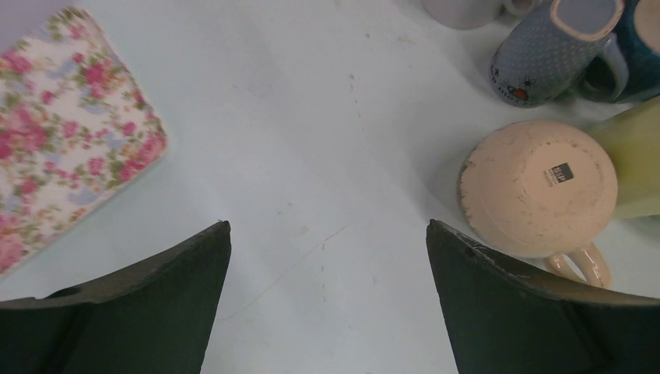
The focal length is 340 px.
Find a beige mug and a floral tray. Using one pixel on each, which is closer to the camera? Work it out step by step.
Beige mug: at (537, 186), depth ≈ 21.1 cm
Floral tray: at (83, 139), depth ≈ 34.8 cm
Compare the depths: 21.1 < 34.8
Answer: beige mug
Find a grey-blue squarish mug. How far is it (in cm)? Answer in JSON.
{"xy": [562, 35], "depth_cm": 23.0}
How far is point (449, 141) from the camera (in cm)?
31.1
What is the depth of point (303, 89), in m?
0.335
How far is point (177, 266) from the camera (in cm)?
9.7
